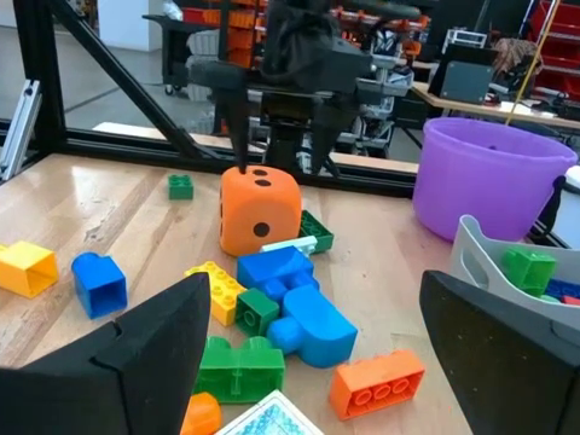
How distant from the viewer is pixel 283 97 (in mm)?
547

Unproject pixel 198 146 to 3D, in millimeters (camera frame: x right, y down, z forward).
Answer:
(-142, -110, 602)

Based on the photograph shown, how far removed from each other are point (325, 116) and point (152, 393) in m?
0.355

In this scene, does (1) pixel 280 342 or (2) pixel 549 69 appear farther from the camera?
(2) pixel 549 69

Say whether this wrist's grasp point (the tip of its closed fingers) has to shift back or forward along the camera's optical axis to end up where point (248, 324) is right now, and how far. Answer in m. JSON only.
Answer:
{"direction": "forward", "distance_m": 0.207}

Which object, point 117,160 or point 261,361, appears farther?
point 117,160

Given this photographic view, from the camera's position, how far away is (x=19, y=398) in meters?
0.038

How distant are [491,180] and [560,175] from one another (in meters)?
0.078

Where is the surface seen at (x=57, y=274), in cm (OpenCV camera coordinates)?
(-21.0, 5.2, 34.2)

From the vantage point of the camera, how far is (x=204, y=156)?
23.63 inches

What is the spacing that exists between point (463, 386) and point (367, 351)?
0.835 ft

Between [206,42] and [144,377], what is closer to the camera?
[144,377]

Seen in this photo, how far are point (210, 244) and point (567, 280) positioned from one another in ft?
1.280

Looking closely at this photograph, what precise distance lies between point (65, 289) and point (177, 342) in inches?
12.40

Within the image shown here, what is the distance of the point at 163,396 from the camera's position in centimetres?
7.3

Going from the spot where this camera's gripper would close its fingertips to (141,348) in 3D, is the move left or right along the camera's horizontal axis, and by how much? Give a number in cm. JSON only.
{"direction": "left", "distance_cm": 3.1}

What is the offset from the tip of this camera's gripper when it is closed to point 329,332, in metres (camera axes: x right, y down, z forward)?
(0.023, 0.068, 0.187)

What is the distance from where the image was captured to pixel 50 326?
29.8 cm

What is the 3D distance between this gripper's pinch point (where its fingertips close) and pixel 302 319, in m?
0.206

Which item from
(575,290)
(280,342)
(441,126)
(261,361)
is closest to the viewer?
(261,361)

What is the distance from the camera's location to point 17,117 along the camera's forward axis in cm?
52.4

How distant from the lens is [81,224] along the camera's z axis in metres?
0.433

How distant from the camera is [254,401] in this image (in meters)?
0.266

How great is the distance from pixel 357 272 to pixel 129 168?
0.376 m

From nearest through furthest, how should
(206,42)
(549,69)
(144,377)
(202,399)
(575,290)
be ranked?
(144,377)
(202,399)
(575,290)
(206,42)
(549,69)

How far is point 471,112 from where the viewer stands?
6.779 feet

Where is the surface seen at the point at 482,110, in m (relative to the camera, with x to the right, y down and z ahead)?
(0.953, -0.531, 1.967)
